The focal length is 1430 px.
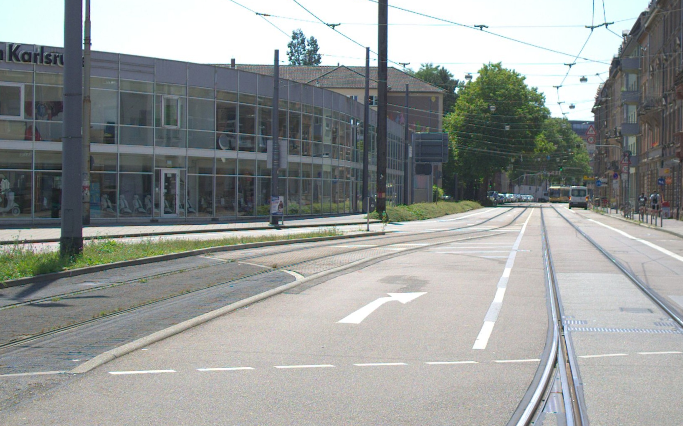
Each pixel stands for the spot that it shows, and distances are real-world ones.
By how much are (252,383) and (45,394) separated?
169 cm

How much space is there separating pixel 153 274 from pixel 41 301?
20.2 feet

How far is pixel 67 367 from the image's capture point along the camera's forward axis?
11.7 metres

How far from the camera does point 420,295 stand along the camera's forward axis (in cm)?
2129

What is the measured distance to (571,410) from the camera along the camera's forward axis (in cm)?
1038

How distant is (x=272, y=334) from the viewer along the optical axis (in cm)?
1488

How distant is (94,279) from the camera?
76.4 ft

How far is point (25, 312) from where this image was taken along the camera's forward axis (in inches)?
668

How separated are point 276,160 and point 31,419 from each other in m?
61.6

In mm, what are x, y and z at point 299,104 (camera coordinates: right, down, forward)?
(-2158, -5548, 73622)

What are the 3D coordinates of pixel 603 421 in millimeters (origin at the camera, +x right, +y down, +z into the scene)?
(1810, 1433, 9907)

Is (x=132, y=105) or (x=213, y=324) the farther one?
(x=132, y=105)

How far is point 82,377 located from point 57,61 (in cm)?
4800

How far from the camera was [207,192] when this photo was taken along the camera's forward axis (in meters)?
66.9

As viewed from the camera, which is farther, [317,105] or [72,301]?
[317,105]

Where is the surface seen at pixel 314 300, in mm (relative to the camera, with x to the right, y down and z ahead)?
(-361, 1193, 19560)

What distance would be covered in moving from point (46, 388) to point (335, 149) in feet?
227

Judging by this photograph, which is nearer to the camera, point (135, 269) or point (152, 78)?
point (135, 269)

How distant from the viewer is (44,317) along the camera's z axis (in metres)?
16.5

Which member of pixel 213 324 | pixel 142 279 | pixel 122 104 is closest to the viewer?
pixel 213 324

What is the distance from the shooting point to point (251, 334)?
1496 cm

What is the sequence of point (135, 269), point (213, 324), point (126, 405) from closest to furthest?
1. point (126, 405)
2. point (213, 324)
3. point (135, 269)

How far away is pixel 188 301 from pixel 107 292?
1.94 m
